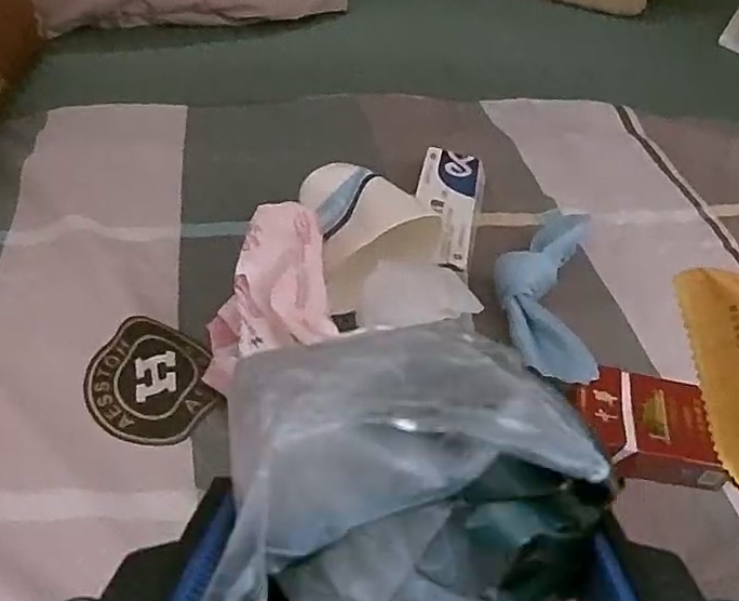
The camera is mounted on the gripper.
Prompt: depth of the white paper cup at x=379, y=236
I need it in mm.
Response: Around 363 millimetres

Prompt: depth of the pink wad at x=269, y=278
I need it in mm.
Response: Around 329 millimetres

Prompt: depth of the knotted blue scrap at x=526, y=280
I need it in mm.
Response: Around 388 millimetres

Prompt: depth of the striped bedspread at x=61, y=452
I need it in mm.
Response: Around 296 millimetres

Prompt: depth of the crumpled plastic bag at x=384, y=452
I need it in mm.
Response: Around 91 millimetres

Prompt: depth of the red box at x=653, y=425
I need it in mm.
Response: Around 320 millimetres

